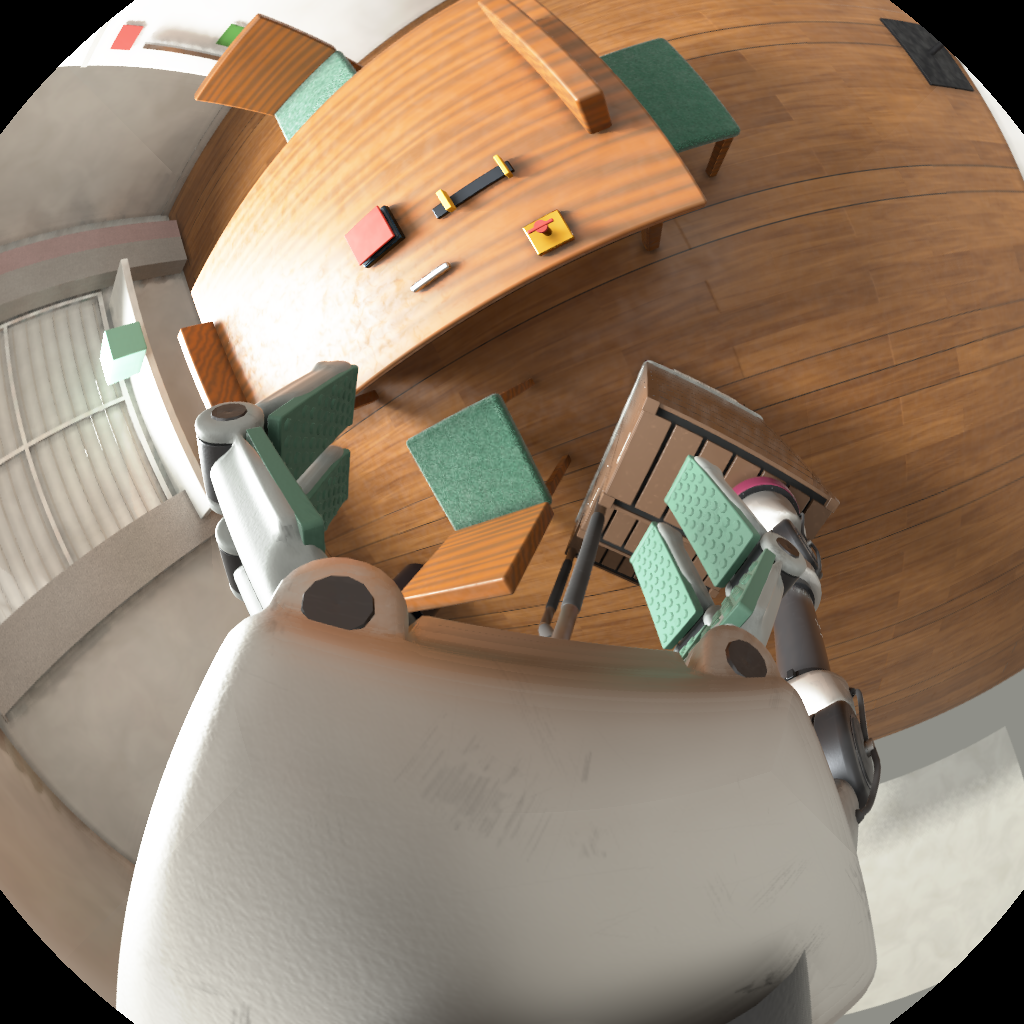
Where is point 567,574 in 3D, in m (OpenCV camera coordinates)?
(0.194, 0.218, 1.316)

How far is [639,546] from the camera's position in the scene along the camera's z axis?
0.14 meters

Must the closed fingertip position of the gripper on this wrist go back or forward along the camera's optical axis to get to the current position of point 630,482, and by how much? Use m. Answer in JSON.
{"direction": "forward", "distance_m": 0.649}

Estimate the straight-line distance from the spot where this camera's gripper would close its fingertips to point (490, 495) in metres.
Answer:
1.28

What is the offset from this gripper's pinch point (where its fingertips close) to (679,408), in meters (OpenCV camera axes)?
(0.338, -0.196, 0.577)

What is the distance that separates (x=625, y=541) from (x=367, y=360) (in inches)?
36.29

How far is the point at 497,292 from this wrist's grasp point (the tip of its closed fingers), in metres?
0.82

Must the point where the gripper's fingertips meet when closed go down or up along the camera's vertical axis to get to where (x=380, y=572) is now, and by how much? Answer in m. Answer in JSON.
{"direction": "down", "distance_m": 0.020}

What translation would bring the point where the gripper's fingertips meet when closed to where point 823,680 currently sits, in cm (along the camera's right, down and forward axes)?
(28.8, 16.9, 11.9)

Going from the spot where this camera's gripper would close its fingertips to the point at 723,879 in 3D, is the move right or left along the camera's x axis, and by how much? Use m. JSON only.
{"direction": "right", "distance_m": 0.019}

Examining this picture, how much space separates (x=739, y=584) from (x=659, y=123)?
129.0 cm

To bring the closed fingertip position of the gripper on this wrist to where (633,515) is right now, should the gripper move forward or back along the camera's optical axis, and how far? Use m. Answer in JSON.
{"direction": "forward", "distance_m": 0.685}

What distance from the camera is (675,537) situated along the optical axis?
132mm

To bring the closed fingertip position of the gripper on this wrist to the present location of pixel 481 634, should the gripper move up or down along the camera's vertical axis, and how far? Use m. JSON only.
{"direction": "down", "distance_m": 0.028}

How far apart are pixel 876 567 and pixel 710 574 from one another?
7.416 ft

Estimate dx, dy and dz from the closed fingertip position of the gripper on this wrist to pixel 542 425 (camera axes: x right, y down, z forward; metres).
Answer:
(0.136, -0.373, 1.552)

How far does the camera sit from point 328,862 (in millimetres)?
17

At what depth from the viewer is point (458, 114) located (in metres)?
0.56

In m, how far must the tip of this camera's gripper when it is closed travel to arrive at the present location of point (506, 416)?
1.16

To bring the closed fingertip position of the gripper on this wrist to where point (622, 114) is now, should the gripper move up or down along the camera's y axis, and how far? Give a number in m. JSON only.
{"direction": "up", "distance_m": 0.841}
